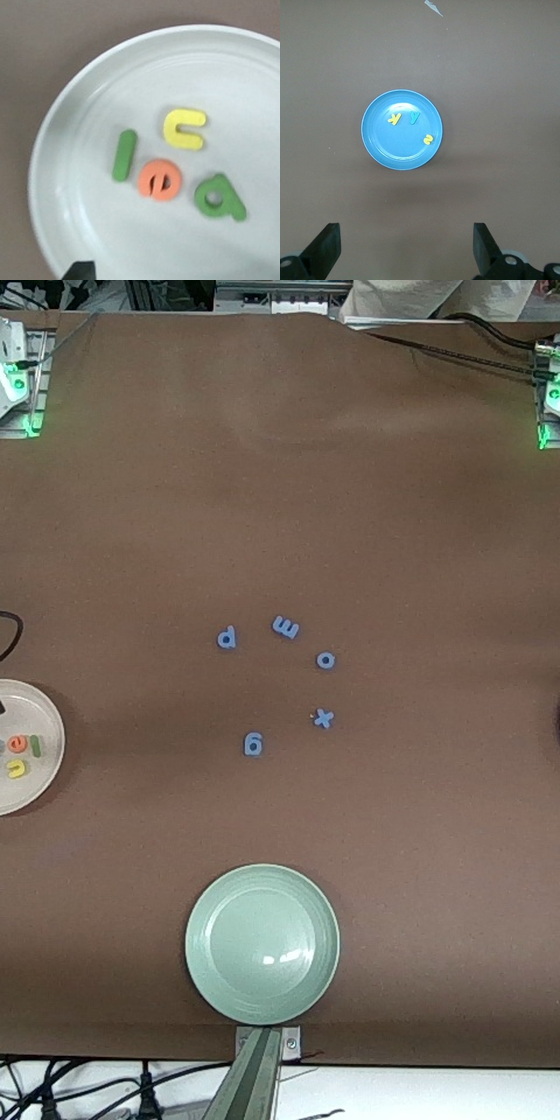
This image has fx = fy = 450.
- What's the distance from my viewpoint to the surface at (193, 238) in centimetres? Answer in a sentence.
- The camera depth at the surface at (193, 238) is 28.7 cm.
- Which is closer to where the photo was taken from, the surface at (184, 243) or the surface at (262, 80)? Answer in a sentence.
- Out of the surface at (184, 243) and the surface at (262, 80), closest to the camera is the surface at (262, 80).
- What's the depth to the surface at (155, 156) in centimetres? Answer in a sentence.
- In camera coordinates, the surface at (155, 156) has a depth of 27.7 cm.
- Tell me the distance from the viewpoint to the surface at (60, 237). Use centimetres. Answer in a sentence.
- As far as I can tell, the surface at (60, 237) is 29.0 cm from the camera.
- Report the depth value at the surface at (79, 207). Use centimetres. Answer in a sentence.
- From the viewpoint of this photo, the surface at (79, 207) is 29.1 cm away.
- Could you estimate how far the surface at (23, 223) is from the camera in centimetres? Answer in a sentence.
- The camera is separated from the surface at (23, 223) by 31.0 cm.
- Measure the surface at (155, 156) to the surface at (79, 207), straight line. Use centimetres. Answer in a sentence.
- The Euclidean distance from the surface at (155, 156) to the surface at (79, 207) measures 5.7 cm.
